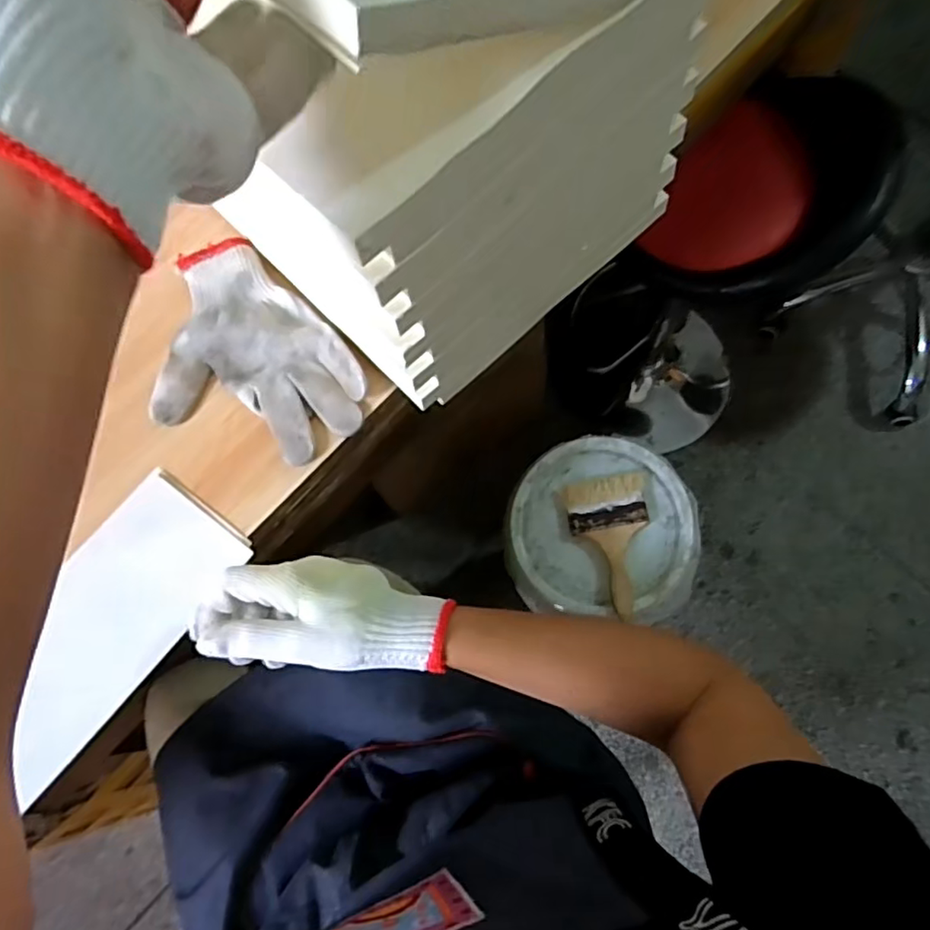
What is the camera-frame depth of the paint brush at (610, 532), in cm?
79.2
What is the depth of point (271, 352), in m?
0.465
